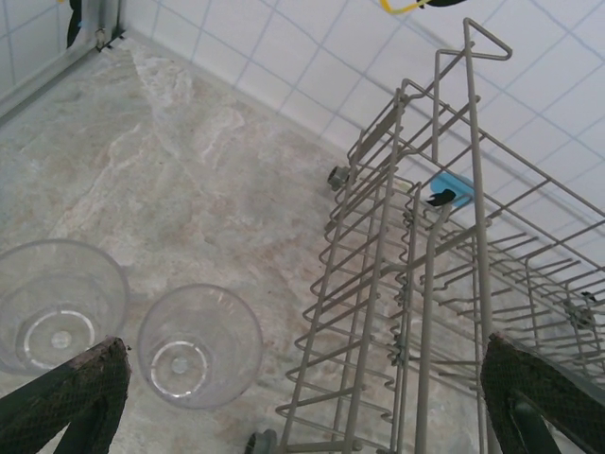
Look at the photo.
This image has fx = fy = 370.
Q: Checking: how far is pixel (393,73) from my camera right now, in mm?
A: ~487 millimeters
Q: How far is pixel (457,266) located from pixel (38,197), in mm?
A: ~528 millimeters
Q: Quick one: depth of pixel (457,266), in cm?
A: ~55.4 centimeters
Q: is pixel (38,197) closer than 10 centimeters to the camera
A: no
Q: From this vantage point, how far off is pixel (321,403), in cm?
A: ~35.1 centimeters
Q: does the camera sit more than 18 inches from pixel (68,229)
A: no
